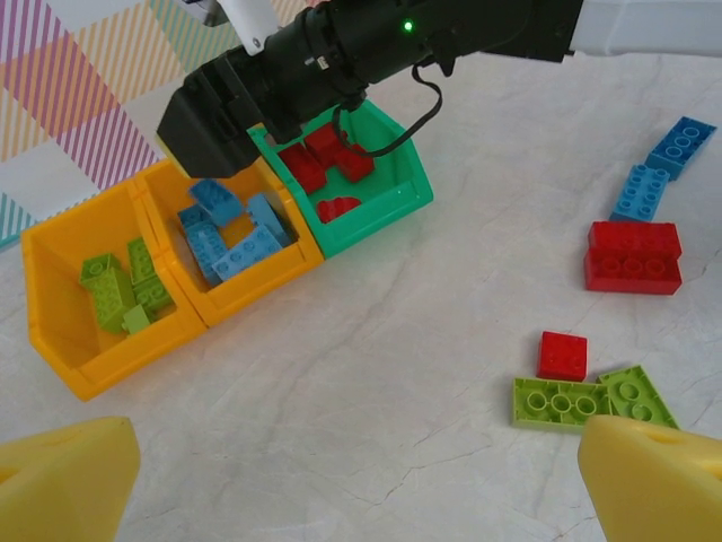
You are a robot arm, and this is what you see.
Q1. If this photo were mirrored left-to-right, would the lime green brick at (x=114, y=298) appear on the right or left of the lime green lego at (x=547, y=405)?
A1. Right.

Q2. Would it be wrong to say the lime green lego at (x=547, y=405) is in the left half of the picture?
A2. Yes.

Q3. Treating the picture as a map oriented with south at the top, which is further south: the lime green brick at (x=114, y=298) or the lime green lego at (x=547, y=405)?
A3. The lime green brick.

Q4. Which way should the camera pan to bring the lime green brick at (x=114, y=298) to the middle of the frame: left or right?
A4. Left.

